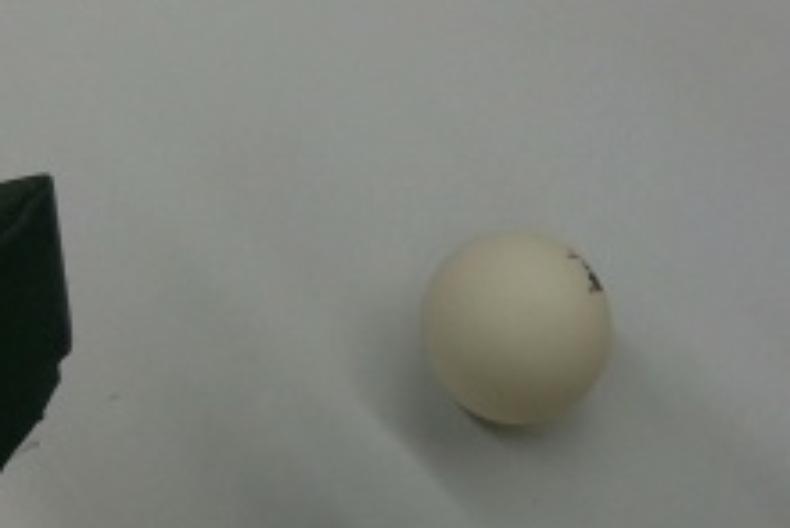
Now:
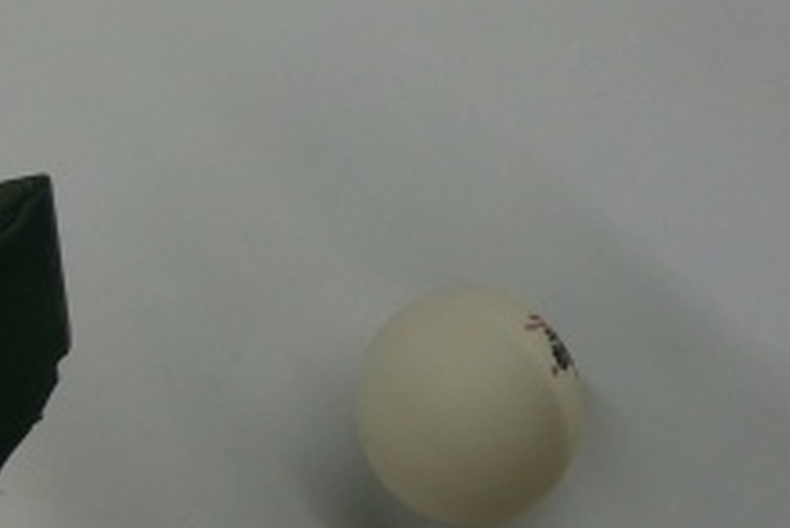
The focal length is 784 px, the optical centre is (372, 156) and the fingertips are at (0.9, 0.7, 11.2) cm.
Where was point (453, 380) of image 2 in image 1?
[510, 294]
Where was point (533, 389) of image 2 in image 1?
[576, 301]
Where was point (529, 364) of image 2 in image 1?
[572, 282]
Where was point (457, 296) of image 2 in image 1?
[509, 233]
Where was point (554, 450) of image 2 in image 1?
[594, 355]
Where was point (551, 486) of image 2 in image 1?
[584, 394]
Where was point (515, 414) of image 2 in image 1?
[563, 322]
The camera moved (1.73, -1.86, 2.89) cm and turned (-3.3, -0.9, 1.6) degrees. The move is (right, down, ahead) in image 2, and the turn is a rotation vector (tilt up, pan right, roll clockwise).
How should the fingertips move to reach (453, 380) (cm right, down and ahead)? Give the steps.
In image 1: (510, 294)
Lens distortion: small
Corrected for the turn = (510, 294) rotated by (3.3, 0.9, -1.6) degrees = (525, 244)
Parallax in y = 244 - 380 = -136 px
Pixels from centre = 244 - 156 = 88 px
Depth = (focal length · move down - pixels from centre · move ahead) / parallax = (784 · (-1.86) - 88 · 2.89) / (-136) = (-1458.24 - 254.32) / (-136) = -1712.56 / (-136) = 12.6 cm
Right of the camera = (x - centre x) · depth / focal length = (453 - 372) · 12.6 / 784 = 1.3 cm
Down from the camera = (y - centre y) · depth / focal length = (380 - 156) · 12.6 / 784 = 3.6 cm
Offset = (right, down, depth) - fingertips = (1.3, 3.6, 12.6) - (0.9, 0.7, 11.2) = (0.4, 2.9, 1.4) cm
Between the fingers? no
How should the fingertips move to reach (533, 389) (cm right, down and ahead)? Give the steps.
In image 1: (576, 301)
Lens distortion: small
Corrected for the turn = (576, 301) rotated by (3.3, 0.9, -1.6) degrees = (591, 249)
Parallax in y = 249 - 389 = -140 px
Pixels from centre = 249 - 156 = 93 px
Depth = (focal length · move down - pixels from centre · move ahead) / parallax = (784 · (-1.86) - 93 · 2.89) / (-140) = (-1458.24 - 268.77) / (-140) = -1727.01 / (-140) = 12.3 cm
Right of the camera = (x - centre x) · depth / focal length = (533 - 372) · 12.3 / 784 = 2.5 cm
Down from the camera = (y - centre y) · depth / focal length = (389 - 156) · 12.3 / 784 = 3.7 cm
Offset = (right, down, depth) - fingertips = (2.5, 3.7, 12.3) - (0.9, 0.7, 11.2) = (1.6, 3.0, 1.1) cm
Between the fingers? no
